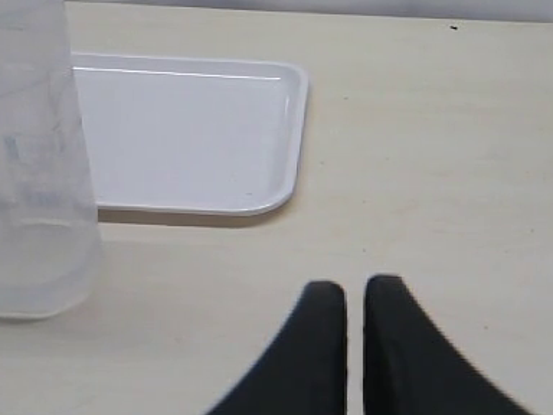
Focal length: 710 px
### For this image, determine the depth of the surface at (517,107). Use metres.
Approx. 0.559 metres

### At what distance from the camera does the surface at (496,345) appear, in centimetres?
Approx. 36.8 centimetres

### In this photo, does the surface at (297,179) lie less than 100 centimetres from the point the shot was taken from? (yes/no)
Yes

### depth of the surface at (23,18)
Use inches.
Approx. 11.3 inches

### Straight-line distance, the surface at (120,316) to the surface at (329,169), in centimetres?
Approx. 17.8 centimetres

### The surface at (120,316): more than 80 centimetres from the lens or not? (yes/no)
No

